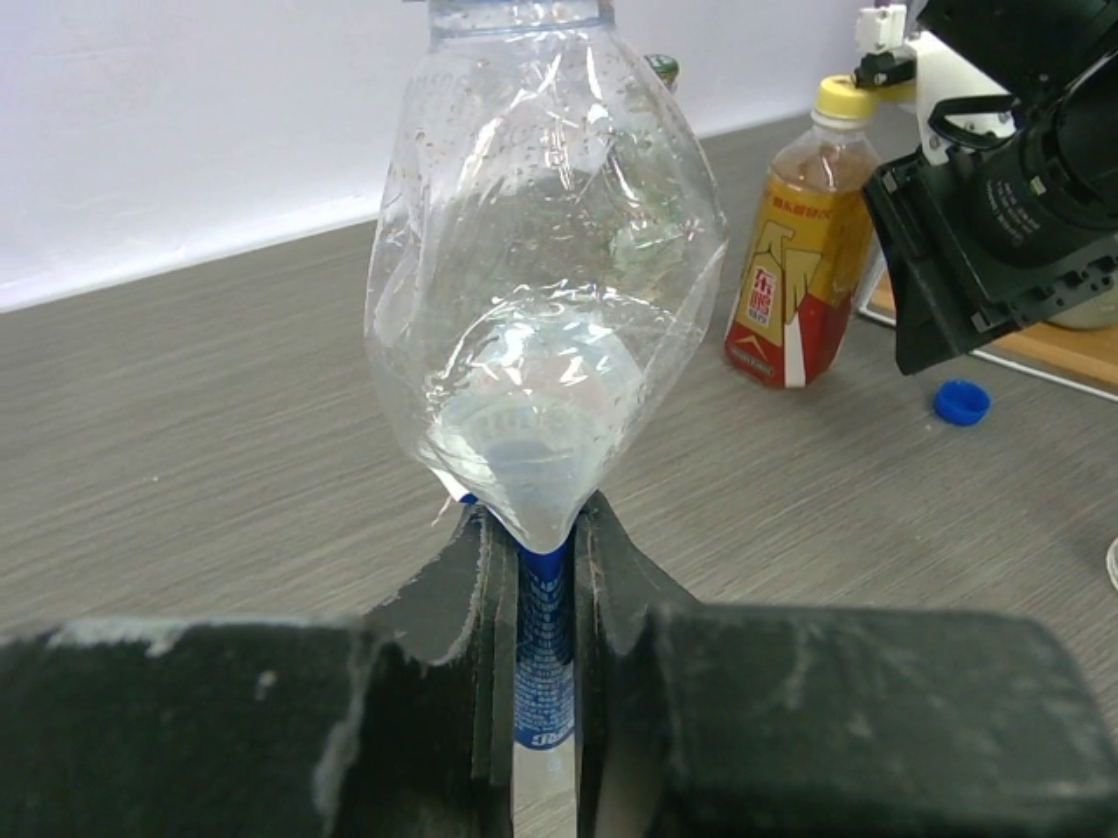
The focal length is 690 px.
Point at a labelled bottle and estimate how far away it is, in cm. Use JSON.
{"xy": [813, 231], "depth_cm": 37.4}
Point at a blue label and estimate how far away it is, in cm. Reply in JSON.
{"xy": [545, 615], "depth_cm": 12.0}
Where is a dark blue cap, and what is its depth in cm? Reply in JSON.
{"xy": [961, 402], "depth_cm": 44.0}
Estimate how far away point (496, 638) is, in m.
0.086
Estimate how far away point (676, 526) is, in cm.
38.0
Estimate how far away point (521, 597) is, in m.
0.119
